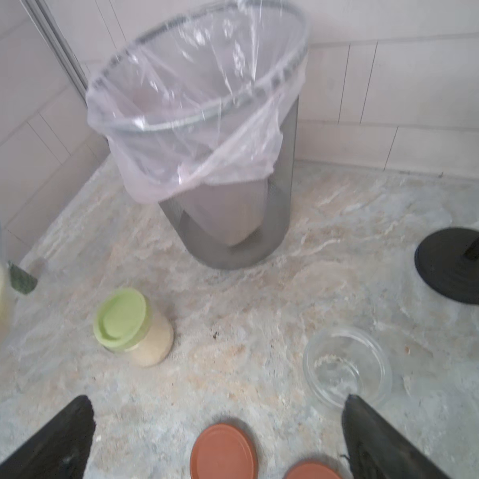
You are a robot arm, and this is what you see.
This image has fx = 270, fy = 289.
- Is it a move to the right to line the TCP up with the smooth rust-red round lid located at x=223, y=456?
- yes
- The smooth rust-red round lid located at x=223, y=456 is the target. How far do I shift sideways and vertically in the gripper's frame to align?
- 0.012 m right / 0.272 m down
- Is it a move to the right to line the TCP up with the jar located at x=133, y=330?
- no
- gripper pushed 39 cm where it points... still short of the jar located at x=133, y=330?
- no
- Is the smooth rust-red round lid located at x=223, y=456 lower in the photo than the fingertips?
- yes
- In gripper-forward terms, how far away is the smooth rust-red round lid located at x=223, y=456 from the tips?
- 0.132 m
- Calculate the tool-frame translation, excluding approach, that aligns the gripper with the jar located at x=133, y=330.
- 0.105 m left / 0.148 m down
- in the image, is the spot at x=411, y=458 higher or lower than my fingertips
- lower
